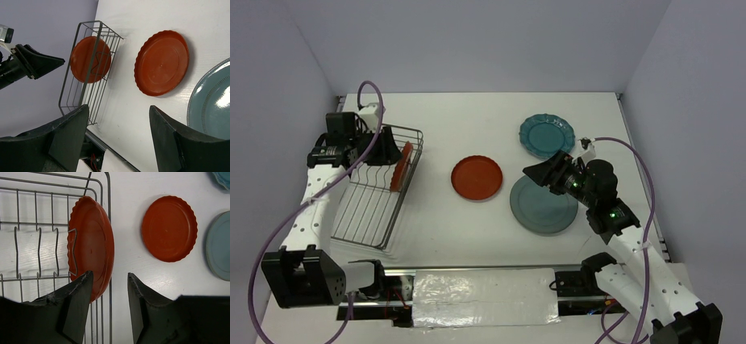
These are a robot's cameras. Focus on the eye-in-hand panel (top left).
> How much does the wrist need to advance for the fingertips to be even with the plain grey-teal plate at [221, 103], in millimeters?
Still 71 millimeters.
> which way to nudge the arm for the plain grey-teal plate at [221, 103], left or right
For the plain grey-teal plate at [221, 103], it's right.
